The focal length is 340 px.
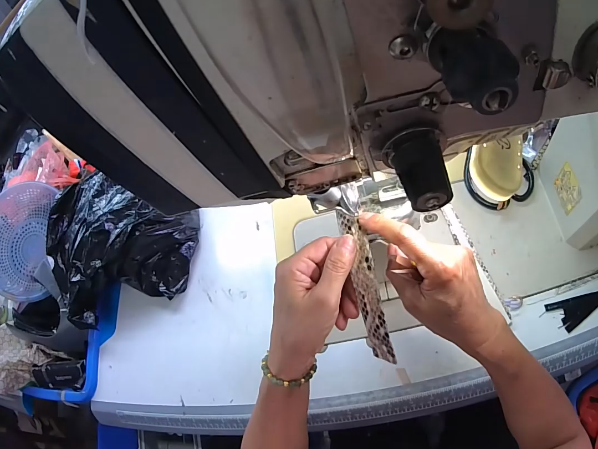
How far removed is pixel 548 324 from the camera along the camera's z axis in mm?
317

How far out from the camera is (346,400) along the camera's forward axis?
0.367 meters

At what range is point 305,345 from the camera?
0.801 ft

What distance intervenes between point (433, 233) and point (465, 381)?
0.616 feet

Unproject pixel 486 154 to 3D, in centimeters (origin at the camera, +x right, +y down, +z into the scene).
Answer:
(10.7, -4.1, 17.2)

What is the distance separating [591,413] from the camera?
33.3 cm

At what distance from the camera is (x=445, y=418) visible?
520 millimetres

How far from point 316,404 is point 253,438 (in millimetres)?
112

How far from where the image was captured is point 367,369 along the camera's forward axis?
1.246 feet

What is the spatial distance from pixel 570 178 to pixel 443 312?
9.97 inches

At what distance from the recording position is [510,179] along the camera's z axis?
0.546 feet

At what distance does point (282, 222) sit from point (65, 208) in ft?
1.587

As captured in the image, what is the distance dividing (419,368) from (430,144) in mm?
318

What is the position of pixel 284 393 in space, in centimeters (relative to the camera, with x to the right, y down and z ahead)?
(-1.5, 14.5, 26.8)

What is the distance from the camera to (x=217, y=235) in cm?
57.0

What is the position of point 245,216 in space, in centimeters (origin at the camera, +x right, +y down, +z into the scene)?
(-8.9, -1.4, 56.8)

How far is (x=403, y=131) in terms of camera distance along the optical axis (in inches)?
4.98
